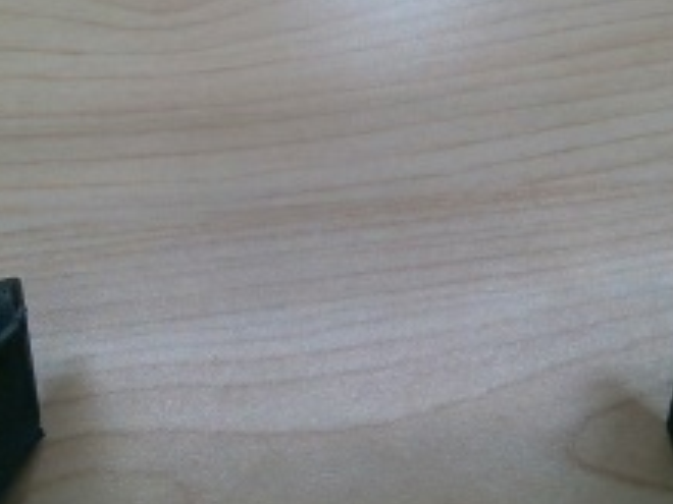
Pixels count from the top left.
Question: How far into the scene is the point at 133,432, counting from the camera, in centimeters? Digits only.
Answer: 9.4

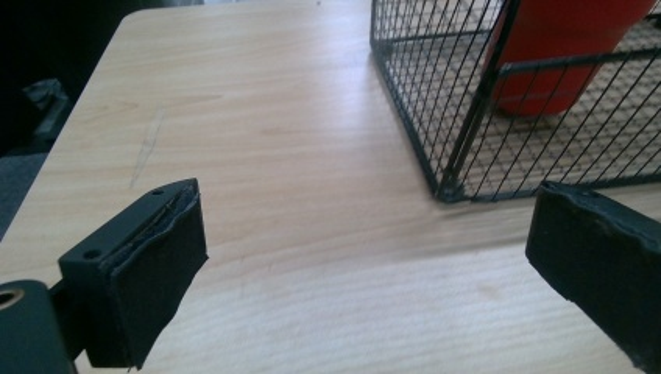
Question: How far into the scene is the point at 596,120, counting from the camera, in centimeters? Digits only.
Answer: 26.1

